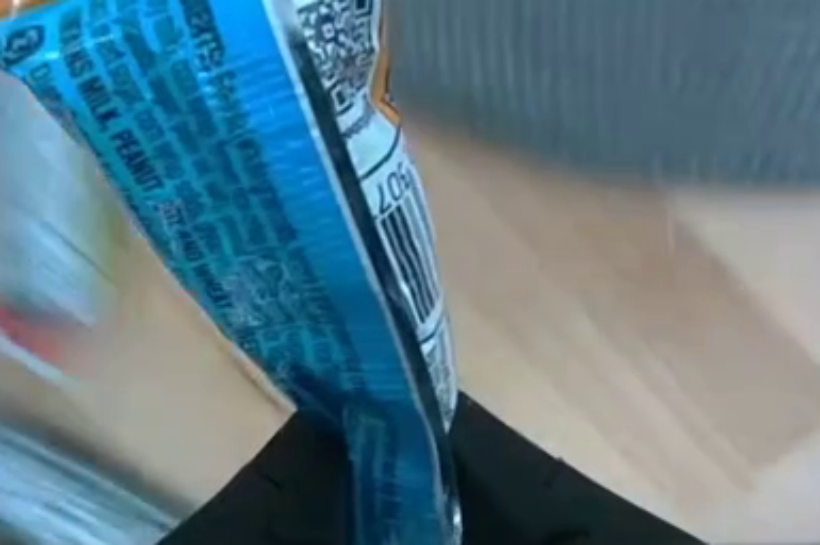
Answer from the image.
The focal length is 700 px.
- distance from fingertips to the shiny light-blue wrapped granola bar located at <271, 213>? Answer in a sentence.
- The Euclidean distance from the gripper fingertips to the shiny light-blue wrapped granola bar located at <271, 213> is 0.05 metres.
